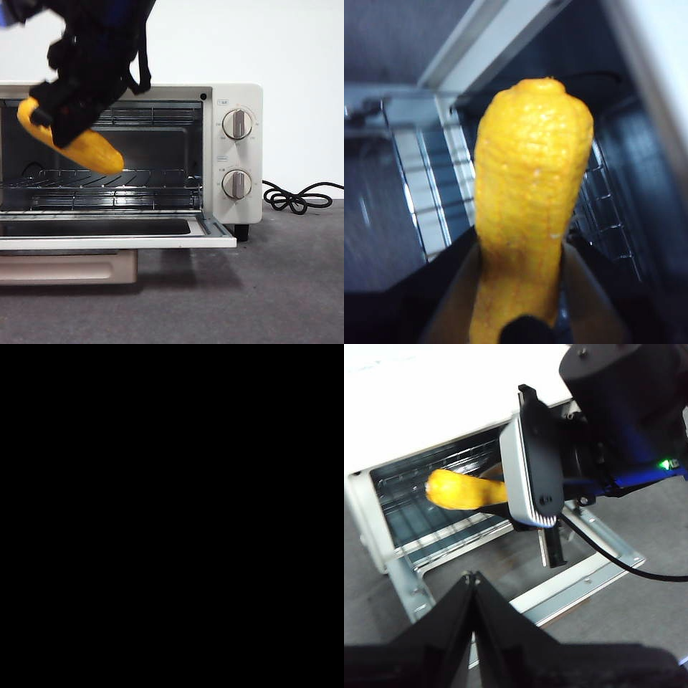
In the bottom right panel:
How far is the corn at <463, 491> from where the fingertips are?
16 cm

